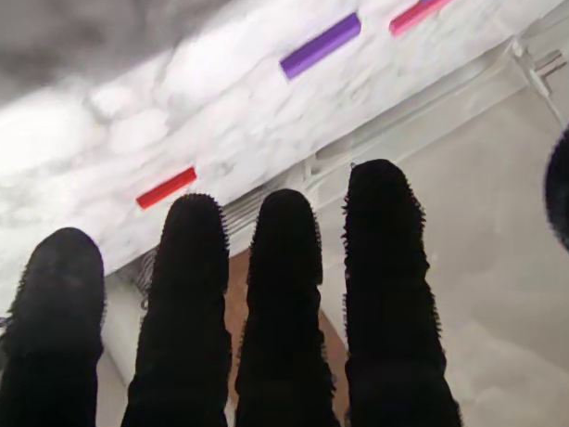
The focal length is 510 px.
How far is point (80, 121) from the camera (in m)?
0.17
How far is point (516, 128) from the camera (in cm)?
82.8
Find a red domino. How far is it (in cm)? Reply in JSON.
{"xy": [414, 15], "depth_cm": 29.4}
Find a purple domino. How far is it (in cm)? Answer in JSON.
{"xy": [315, 50], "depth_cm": 24.0}
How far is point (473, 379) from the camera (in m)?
0.70
